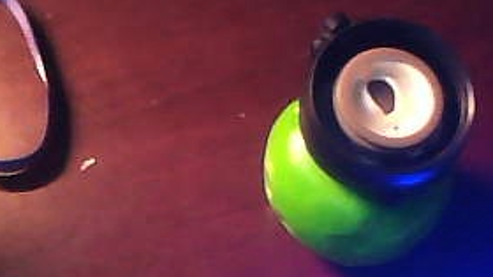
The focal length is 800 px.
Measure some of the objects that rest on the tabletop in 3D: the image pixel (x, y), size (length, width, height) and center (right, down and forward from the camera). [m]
1. green bottle: [356, 168]; [0.072, 0.072, 0.116]; [0.045, 0.014, 0.337] m

